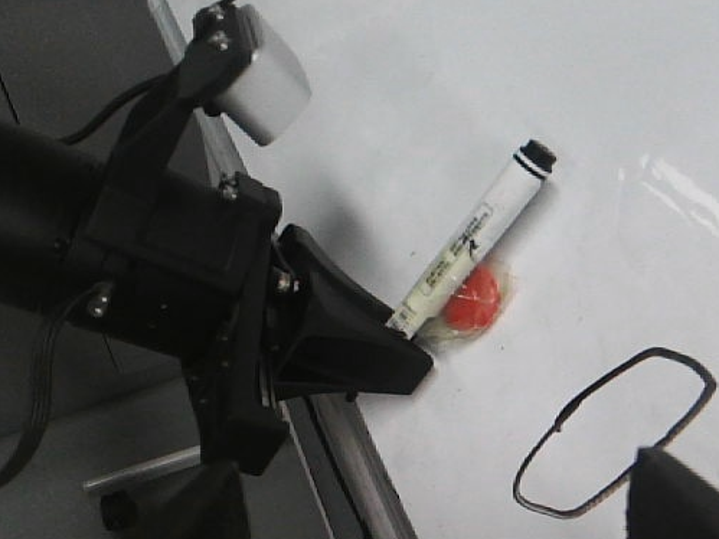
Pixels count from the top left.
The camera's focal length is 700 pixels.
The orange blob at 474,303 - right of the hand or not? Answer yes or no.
Yes
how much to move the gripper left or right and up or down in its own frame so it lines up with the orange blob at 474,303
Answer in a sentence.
Move the gripper 0.015 meters right and 0.024 meters down.
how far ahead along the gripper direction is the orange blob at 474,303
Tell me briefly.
0.167 meters more.
